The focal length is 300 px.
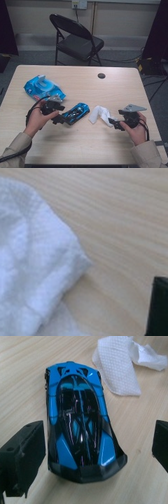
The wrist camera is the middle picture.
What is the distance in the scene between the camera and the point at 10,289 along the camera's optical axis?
137 mm

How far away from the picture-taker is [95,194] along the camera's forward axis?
21.8 centimetres

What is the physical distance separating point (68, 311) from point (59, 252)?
0.031 meters

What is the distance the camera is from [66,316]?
0.153m

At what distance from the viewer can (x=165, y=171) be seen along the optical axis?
0.786 ft

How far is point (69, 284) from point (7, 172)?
0.117 meters

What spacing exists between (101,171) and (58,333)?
136 mm

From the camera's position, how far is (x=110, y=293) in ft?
0.545

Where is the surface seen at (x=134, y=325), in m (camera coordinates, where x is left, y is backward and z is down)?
(-0.024, -0.156, 0.037)

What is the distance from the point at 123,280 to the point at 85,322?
3.4 centimetres

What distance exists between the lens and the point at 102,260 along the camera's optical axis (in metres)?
0.180

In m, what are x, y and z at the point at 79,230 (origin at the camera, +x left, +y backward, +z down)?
(0.004, -0.195, -0.013)

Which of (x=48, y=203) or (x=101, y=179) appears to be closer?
(x=48, y=203)

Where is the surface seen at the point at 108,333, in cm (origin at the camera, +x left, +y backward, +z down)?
(-1.1, -15.1, 4.1)

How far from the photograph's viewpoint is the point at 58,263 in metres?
0.153

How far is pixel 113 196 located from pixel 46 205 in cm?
5.8

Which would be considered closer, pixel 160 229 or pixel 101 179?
pixel 160 229

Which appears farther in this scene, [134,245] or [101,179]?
[101,179]

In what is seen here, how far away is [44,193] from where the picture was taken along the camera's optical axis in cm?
21.5

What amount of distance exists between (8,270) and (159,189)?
0.432 feet

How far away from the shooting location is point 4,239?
14.4cm
